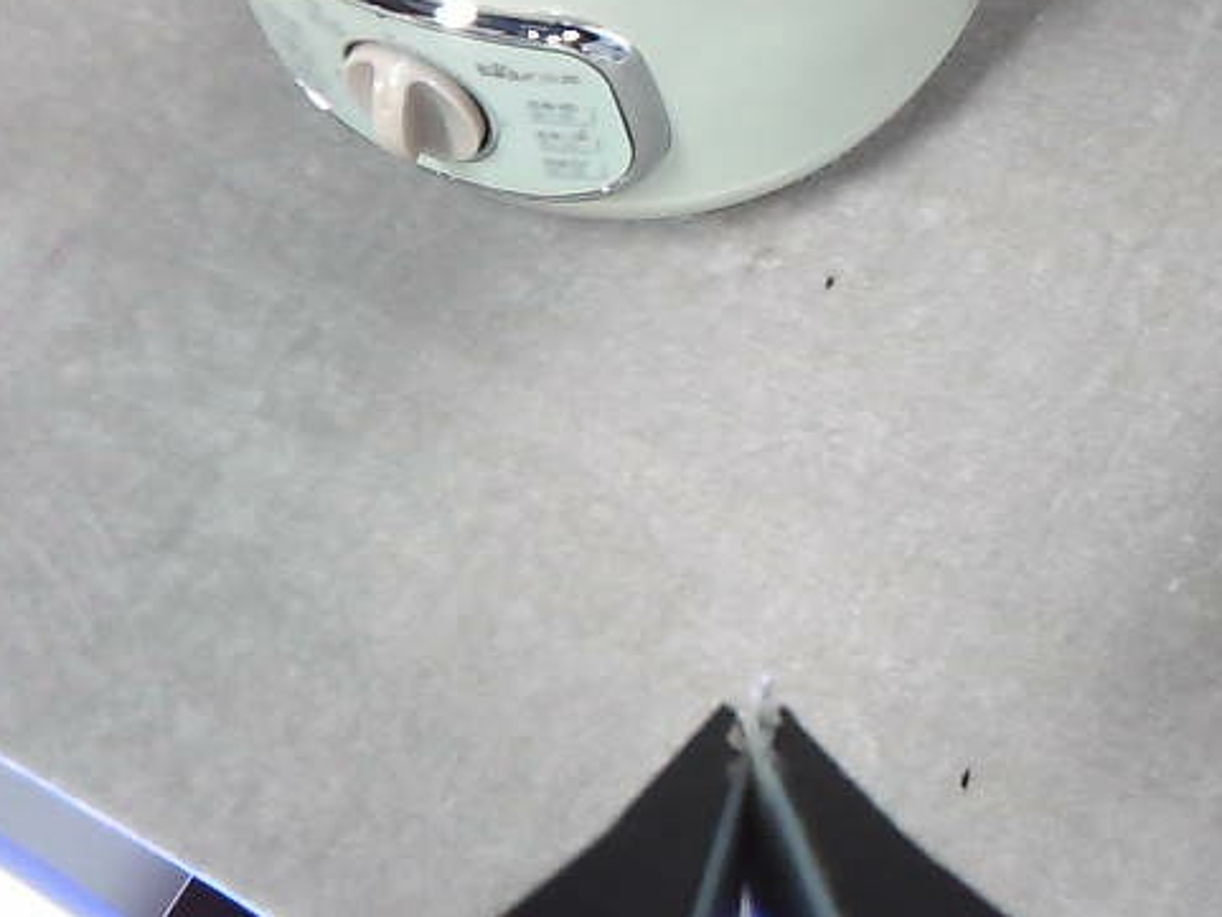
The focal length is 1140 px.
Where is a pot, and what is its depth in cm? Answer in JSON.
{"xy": [669, 31], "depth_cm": 28.1}
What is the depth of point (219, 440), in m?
0.38
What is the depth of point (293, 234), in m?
0.39
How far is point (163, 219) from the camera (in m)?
0.40
